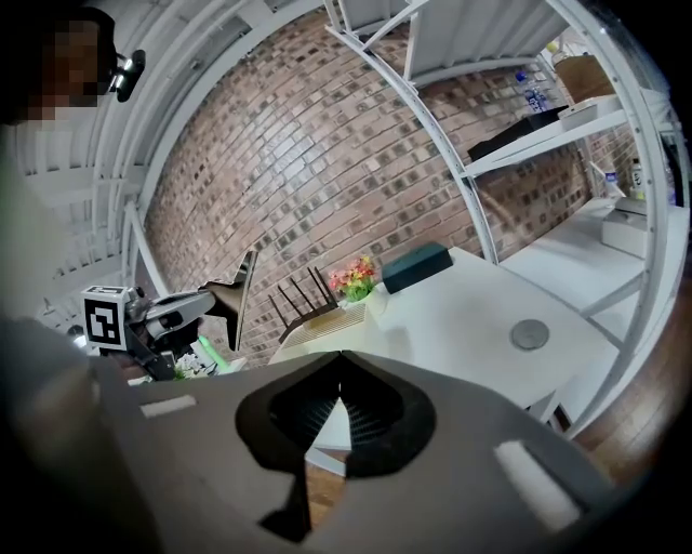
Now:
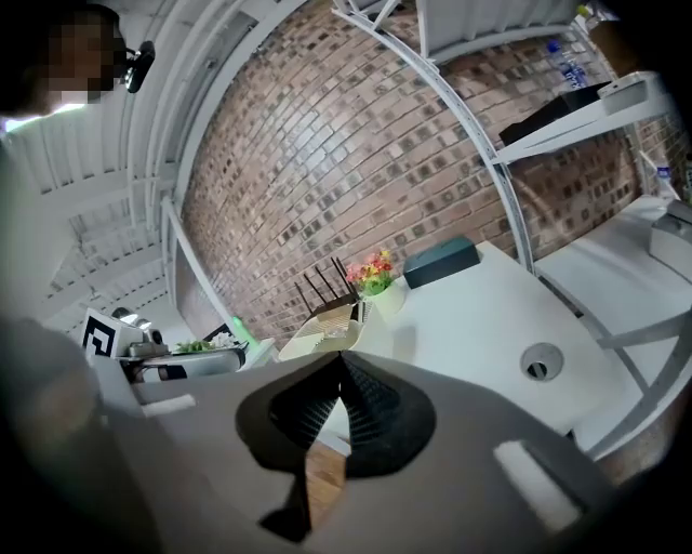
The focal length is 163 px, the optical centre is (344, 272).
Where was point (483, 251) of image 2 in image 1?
[454, 255]
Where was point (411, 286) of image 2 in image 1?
[390, 291]
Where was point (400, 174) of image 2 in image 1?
[376, 187]
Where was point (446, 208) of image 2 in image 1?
[418, 218]
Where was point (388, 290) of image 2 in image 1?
[371, 295]
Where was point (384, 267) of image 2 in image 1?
[367, 272]
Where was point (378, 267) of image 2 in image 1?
[362, 272]
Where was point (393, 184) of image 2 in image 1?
[369, 195]
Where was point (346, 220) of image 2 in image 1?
[323, 229]
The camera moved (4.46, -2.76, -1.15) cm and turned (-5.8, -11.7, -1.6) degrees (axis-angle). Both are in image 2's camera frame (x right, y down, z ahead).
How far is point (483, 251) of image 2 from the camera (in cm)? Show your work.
In image 1: (454, 255)
Lens distortion: too large to triangulate
Estimated depth ≈ 43.5 cm
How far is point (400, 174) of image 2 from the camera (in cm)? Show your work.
In image 1: (376, 187)
Lens distortion: too large to triangulate
Estimated depth ≈ 52.4 cm
